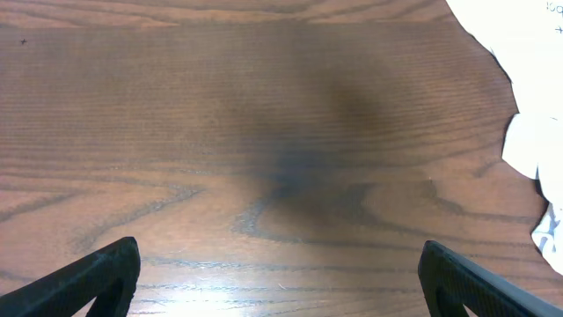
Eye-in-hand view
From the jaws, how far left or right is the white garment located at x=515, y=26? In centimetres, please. Right by 25.9 centimetres
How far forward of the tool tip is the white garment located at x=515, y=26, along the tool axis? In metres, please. 0.274 metres
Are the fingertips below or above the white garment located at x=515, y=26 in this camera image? Below
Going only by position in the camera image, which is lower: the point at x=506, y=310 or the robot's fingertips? The point at x=506, y=310
